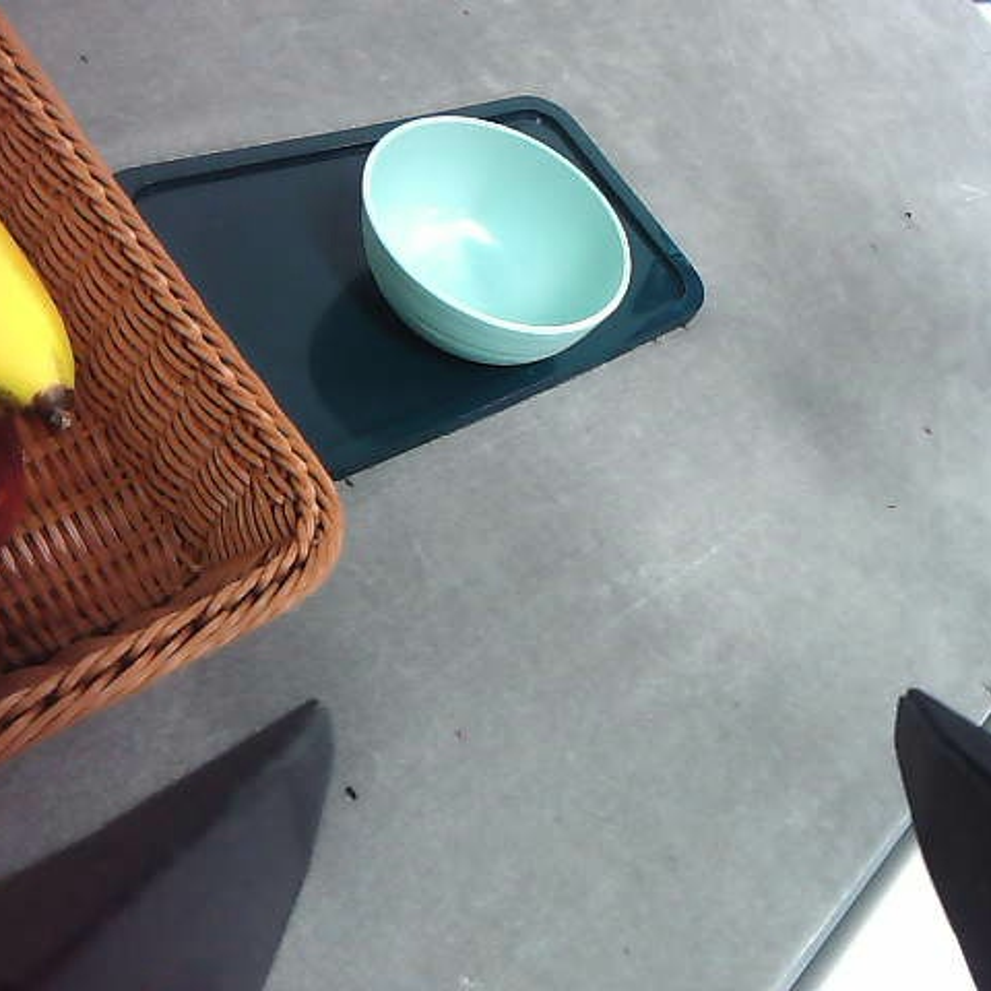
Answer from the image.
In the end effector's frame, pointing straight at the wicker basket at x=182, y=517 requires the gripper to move down.
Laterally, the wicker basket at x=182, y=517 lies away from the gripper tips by 15.4 centimetres to the left.
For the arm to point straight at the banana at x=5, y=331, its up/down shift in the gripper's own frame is 1.6 centimetres up.
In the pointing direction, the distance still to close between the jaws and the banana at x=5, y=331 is 19.0 centimetres.
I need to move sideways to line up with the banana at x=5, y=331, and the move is 19.3 centimetres to the left.
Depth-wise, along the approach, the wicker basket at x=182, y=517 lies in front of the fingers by 20.2 centimetres.
